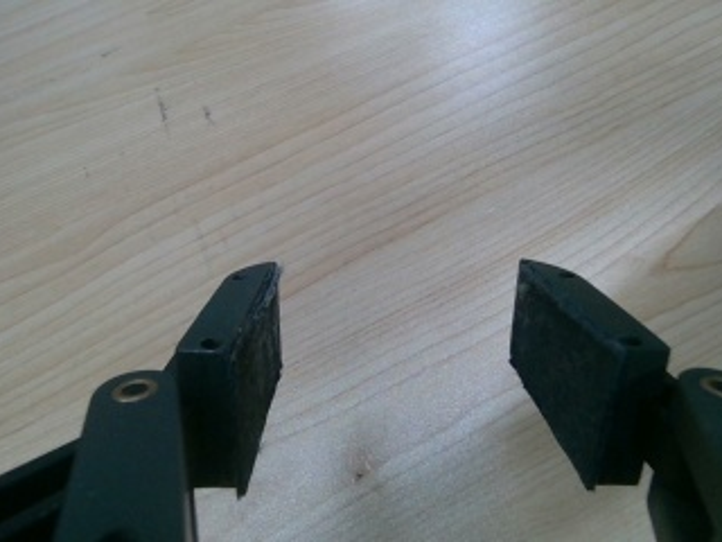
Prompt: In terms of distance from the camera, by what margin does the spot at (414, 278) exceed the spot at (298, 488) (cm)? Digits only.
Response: 3.1

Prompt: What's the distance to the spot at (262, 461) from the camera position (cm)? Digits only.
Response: 14.7

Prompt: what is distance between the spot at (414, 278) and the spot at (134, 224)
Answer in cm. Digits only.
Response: 12.3

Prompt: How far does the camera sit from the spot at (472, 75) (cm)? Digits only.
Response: 22.3

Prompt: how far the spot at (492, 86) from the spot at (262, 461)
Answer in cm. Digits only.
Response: 17.9

